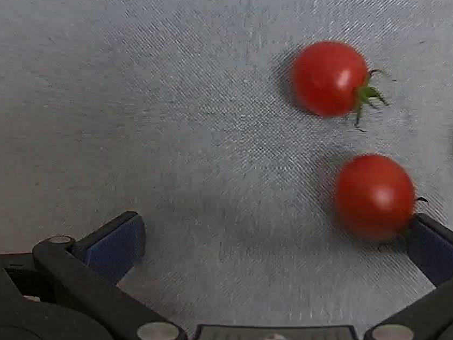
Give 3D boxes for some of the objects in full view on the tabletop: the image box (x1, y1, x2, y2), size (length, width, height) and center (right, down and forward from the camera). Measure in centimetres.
- red cherry tomato: [335, 154, 416, 242], [3.0, 2.9, 2.0], [5.4, 1.2, 14.5] cm
- red cherry tomato: [292, 41, 386, 123], [3.3, 2.8, 2.0], [4.2, -3.4, 15.5] cm

